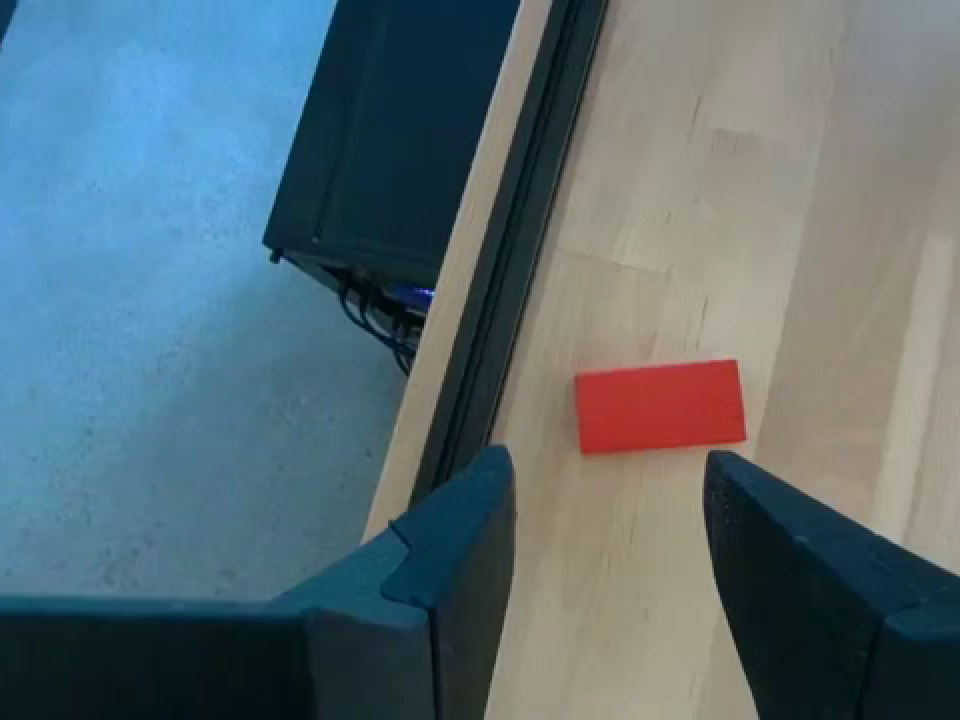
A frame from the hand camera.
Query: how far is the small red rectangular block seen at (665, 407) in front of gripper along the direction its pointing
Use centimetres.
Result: About 12.2 cm.
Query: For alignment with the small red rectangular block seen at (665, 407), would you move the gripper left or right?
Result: The small red rectangular block seen at (665, 407)? right.
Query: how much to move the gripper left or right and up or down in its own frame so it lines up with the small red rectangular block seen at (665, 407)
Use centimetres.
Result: It's 3.0 cm right and 3.9 cm down in the gripper's frame.
